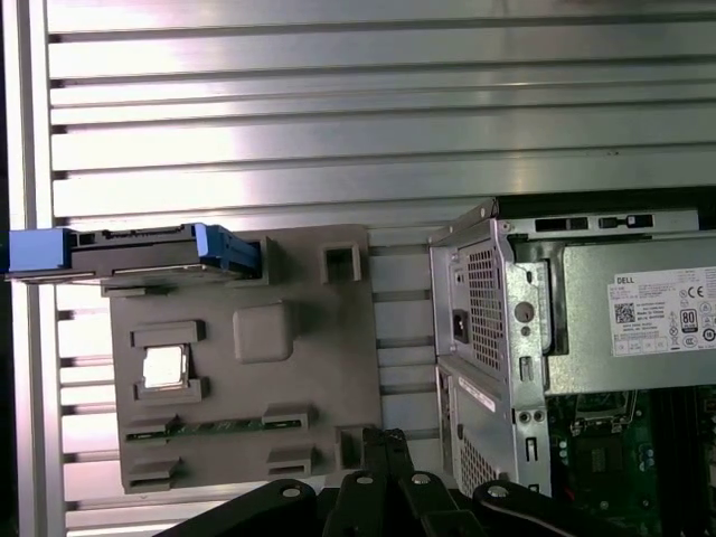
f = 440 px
the depth at the disk near 145,247 (metres)? Tell me briefly. -> Approximately 0.221 m.
the depth at the spot at 236,403 (metres)? Tell me briefly. -> Approximately 0.364 m.
the depth at the spot at 62,500 (metres)? Tell me briefly. -> Approximately 0.363 m.
the depth at the spot at 669,339 (metres)? Tell me briefly. -> Approximately 0.226 m.
